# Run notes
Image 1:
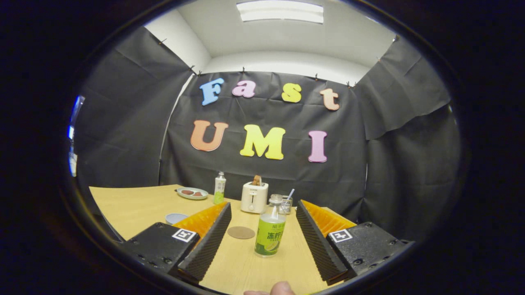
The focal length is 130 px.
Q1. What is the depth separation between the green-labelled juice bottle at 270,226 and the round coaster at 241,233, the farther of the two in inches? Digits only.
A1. 5.3

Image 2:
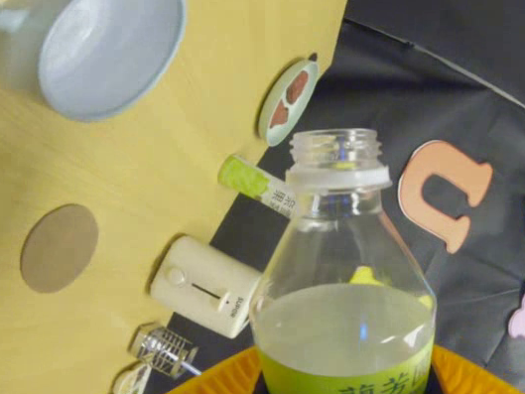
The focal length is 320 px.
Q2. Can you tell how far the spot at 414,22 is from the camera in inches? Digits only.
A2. 29.6

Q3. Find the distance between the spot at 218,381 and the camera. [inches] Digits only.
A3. 3.9

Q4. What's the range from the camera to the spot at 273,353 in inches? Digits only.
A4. 3.5

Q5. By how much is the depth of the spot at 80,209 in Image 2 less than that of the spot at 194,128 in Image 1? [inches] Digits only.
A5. 26.9

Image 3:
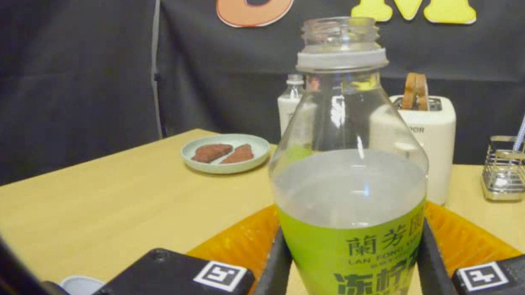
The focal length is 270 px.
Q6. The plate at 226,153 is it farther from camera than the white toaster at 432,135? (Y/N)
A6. Y.

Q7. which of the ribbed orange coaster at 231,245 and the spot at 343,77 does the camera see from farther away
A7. ribbed orange coaster at 231,245

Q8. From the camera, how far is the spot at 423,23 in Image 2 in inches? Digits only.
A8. 29.1

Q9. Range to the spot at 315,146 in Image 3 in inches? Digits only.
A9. 3.9

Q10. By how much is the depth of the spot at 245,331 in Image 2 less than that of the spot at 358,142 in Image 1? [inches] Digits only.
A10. 6.5

